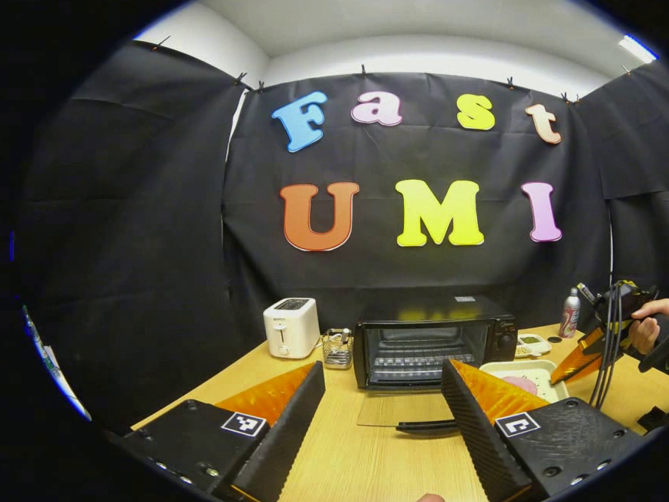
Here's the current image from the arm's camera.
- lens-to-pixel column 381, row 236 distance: 0.92 m
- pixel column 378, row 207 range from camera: 0.93 m
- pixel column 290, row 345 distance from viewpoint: 0.64 m
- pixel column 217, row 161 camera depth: 0.92 m
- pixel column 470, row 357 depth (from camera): 0.48 m
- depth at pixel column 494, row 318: 0.39 m
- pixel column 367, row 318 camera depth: 0.49 m
